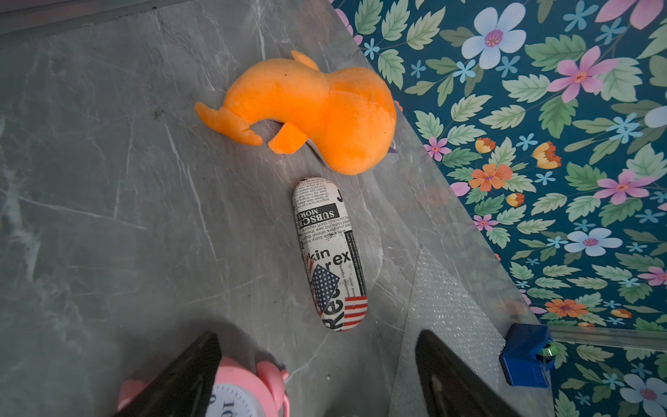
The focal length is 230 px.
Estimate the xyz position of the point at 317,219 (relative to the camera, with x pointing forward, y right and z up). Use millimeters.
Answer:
(249, -7, -10)

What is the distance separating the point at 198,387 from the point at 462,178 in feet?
2.134

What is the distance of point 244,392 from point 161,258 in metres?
0.113

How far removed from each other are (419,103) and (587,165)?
1.126ft

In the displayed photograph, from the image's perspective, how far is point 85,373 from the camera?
145 mm

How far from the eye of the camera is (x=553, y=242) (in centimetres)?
58.1

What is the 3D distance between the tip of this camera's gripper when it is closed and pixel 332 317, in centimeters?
15.1

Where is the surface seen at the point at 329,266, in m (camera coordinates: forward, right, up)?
(0.243, 0.005, -0.055)

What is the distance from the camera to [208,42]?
260 millimetres

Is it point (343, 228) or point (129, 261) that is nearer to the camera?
point (129, 261)

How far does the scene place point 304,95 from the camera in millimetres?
243

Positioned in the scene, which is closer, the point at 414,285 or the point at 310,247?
the point at 310,247

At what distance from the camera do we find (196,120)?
0.229 meters

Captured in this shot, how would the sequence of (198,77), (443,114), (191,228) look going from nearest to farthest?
(191,228) → (198,77) → (443,114)

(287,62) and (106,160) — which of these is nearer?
(106,160)

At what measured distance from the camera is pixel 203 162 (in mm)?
223

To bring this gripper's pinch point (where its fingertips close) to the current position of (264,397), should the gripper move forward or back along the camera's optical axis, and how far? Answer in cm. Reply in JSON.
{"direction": "forward", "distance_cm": 7.7}

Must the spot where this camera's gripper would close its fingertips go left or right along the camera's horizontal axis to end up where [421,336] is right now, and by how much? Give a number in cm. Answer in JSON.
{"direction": "right", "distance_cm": 3.9}

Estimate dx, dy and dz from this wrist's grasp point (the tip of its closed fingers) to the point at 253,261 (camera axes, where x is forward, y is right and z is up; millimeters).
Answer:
(132, -69, 3)

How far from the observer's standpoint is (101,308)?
0.156 metres

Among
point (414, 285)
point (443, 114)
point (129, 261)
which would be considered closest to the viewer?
point (129, 261)

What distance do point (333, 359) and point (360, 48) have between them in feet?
1.764

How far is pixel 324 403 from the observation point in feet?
0.762

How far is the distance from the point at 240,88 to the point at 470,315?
0.528 metres

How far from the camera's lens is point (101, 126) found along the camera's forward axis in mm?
183

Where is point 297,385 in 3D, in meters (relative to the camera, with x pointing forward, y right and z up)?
(0.221, -0.025, -0.157)

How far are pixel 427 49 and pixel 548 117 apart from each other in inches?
10.28
